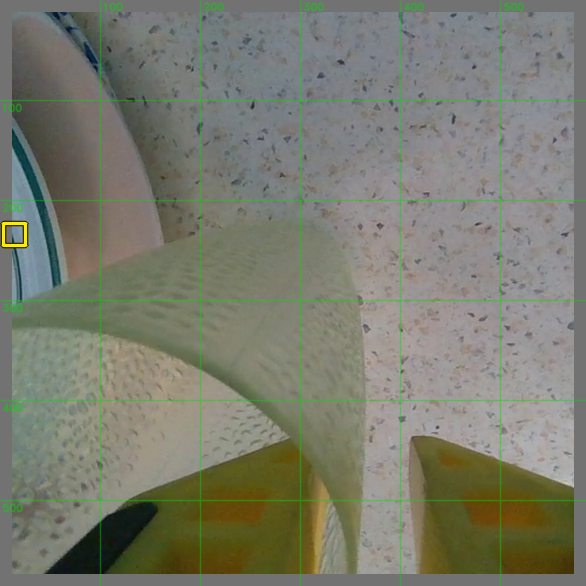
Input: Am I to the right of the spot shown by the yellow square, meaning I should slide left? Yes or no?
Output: Yes
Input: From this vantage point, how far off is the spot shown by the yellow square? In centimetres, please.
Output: 16.9
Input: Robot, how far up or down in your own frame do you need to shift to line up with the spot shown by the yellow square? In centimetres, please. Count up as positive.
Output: +1.5
